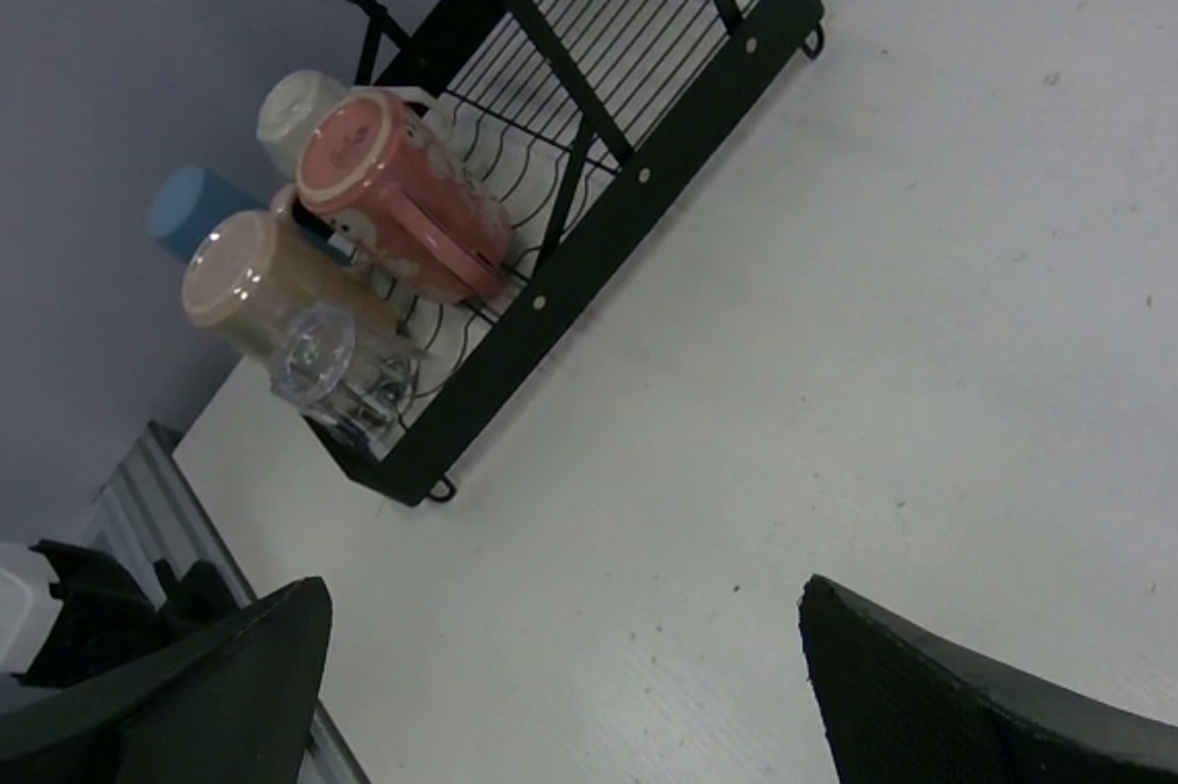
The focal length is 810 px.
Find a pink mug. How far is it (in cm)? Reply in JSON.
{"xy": [380, 177], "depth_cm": 45.3}
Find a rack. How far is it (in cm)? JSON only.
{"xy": [637, 89], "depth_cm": 55.0}
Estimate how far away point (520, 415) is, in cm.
51.6
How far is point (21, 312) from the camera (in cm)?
63.9
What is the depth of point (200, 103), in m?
0.638
